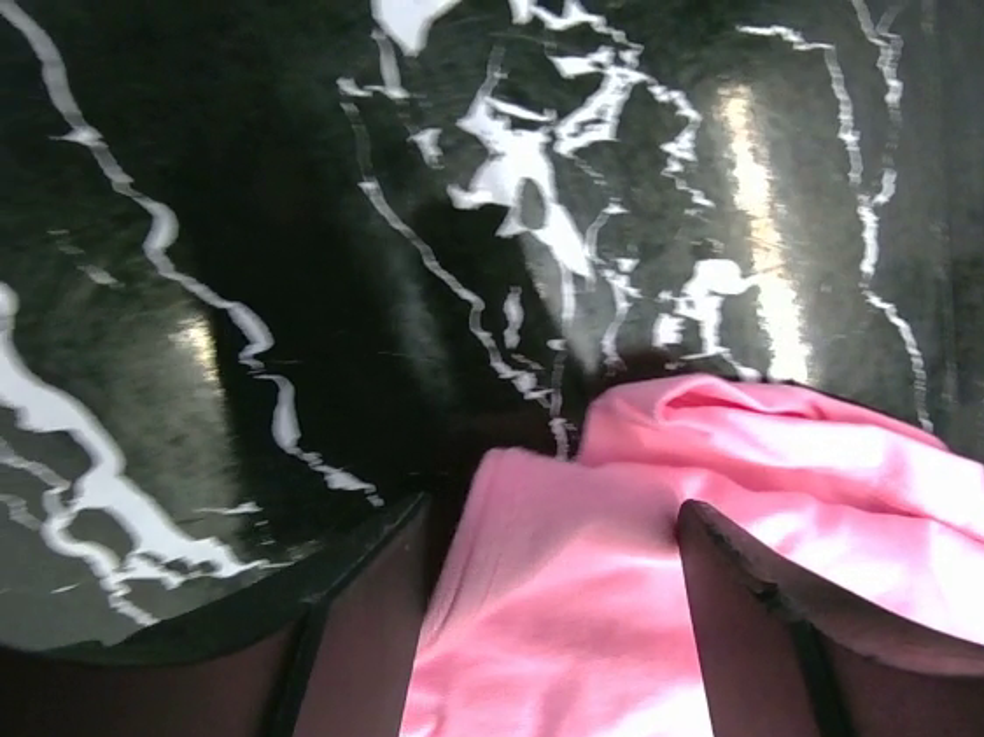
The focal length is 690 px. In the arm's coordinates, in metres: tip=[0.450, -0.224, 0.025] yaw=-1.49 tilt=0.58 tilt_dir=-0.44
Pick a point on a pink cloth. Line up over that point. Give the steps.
Pink cloth: pixel (557, 713)
Spot straight below the gripper: (554, 515)
Error right in the image ≈ 0.000 m
Error up in the image ≈ -0.051 m
Image right, in the arm's axes = (cos(yaw), sin(yaw)) = (cos(-1.49), sin(-1.49)) = (0.081, -0.997)
Image up, in the arm's axes = (-sin(yaw), cos(yaw)) = (0.997, 0.081)
Move = error right × image right + error up × image up = 0.000 × (0.081, -0.997) + (-0.051) × (0.997, 0.081) = (-0.051, -0.004) m
Goal = tip + move = (0.450, -0.224) + (-0.051, -0.004) = (0.399, -0.228) m
Length of the move = √((-0.051)² + (-0.004)²) = 0.051 m
Already lined up (within 0.02 m)? 0.051 ≥ 0.02, so no
